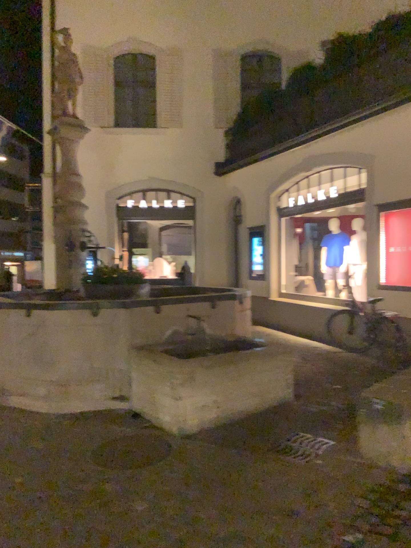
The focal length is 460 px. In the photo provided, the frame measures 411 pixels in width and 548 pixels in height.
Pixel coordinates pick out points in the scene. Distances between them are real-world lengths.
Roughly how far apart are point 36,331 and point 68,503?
6.94 ft

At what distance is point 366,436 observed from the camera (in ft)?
12.3

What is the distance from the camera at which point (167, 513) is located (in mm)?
2773

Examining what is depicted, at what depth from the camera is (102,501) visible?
2922mm

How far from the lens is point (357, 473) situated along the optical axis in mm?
3176

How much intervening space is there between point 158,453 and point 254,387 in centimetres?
117

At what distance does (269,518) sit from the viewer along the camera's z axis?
2.69 meters

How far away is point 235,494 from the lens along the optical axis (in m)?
2.96

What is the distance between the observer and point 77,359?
4680mm

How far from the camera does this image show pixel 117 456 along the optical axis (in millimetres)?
3545

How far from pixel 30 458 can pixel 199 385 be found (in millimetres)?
1461

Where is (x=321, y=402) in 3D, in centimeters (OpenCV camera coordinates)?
(114, 132, 449)

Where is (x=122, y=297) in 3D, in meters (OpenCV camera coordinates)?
(-0.86, 0.31, 4.77)

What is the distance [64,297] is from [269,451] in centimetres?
252

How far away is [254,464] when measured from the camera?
3.38m

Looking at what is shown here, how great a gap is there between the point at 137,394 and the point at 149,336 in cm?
76

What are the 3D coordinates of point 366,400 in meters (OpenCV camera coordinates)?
(1.22, 1.00, 3.45)
